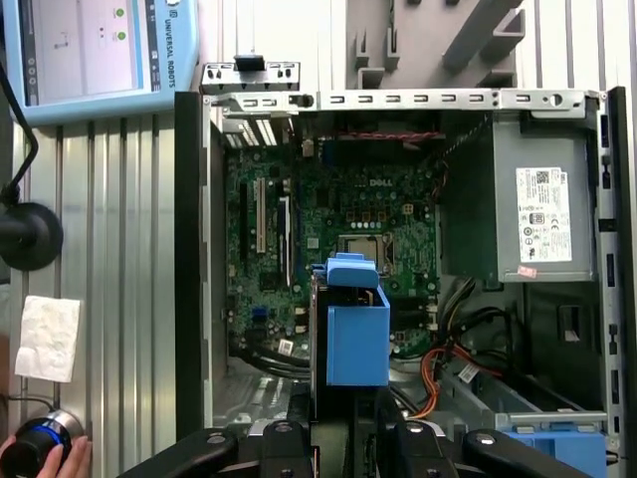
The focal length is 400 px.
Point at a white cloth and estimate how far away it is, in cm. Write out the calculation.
Position in the image: (45, 358)
Edges: (42, 378), (53, 298)
Span in pixels = √((53 − 42)² + (378 − 298)²) = 81 px
True span ≈ 9.6 cm
Depth = focal length × true span / span in pixels = 400 × 9.6 / 81 = 47.4 cm
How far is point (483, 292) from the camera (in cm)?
46.6
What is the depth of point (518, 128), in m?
0.323
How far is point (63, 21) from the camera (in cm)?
45.9
